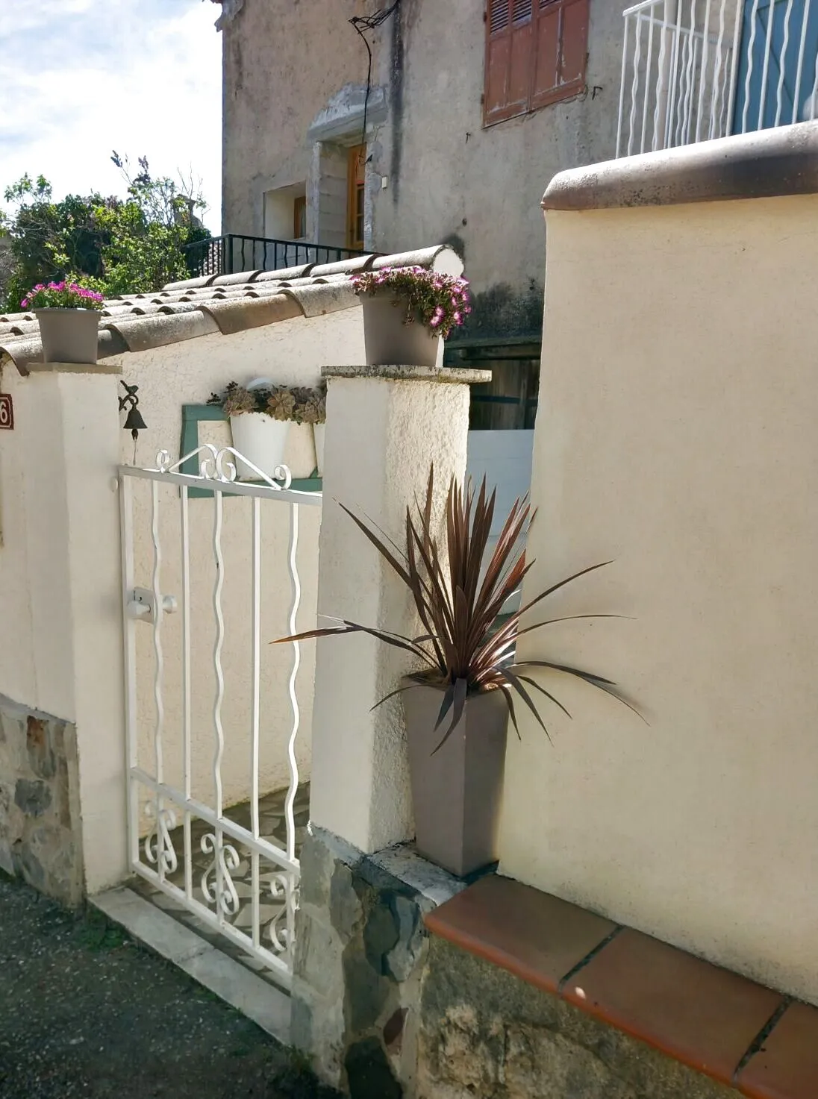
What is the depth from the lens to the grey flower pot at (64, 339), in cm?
318.4
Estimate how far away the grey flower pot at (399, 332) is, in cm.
223.8
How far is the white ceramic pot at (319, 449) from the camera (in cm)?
445.3
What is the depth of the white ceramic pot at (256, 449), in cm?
405.9
